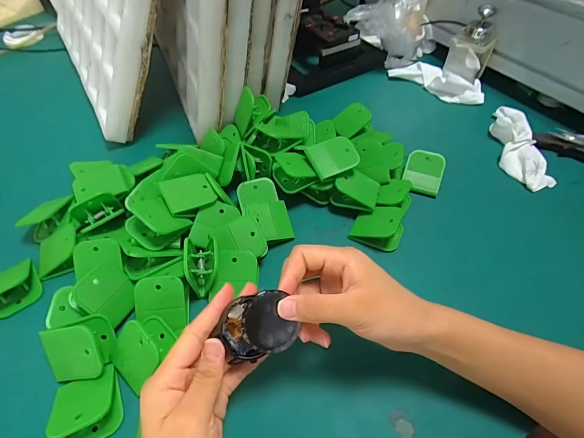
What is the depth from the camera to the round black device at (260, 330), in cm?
24.0
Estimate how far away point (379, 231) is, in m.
0.367
